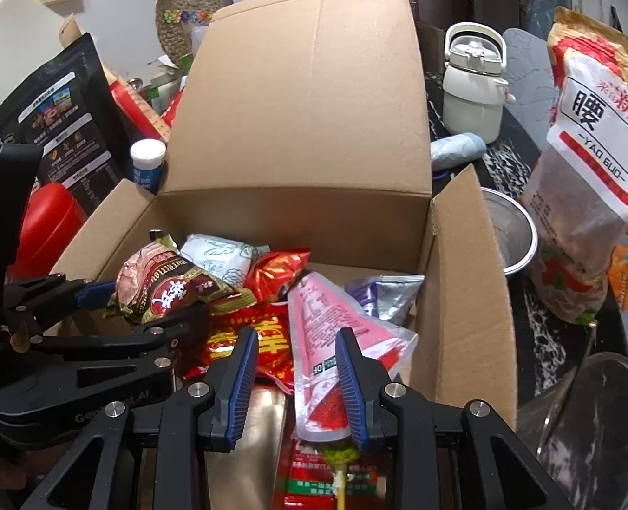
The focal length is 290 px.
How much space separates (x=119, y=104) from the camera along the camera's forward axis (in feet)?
0.681

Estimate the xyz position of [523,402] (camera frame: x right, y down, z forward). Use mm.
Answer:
(159, 108, 150)

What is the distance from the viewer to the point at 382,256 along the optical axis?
230 mm

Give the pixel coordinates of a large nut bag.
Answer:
(595, 165)

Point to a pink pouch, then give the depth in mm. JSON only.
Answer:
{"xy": [326, 327], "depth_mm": 156}

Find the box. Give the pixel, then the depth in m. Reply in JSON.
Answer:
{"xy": [456, 290], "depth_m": 0.117}

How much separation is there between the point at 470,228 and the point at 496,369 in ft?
0.221

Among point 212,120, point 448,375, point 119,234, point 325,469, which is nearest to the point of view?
point 448,375

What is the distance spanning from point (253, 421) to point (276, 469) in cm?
3.2

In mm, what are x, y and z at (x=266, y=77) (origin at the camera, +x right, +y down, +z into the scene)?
(-38, -153, 210)

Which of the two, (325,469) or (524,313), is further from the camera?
(524,313)

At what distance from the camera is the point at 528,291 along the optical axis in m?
0.206

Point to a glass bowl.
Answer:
[590, 429]

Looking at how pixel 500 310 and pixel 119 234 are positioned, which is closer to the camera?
pixel 500 310

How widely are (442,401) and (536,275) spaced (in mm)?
170

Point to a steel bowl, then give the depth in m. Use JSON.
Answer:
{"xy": [511, 234], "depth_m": 0.210}

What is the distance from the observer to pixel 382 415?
0.071m

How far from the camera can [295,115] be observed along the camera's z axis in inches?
7.93

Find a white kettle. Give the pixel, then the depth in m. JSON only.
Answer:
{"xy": [472, 86], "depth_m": 0.295}

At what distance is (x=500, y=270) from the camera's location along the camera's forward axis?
8.9 centimetres

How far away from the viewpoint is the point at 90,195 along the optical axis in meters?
0.236

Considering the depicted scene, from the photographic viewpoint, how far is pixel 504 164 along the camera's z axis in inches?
13.03

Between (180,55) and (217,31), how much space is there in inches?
8.88
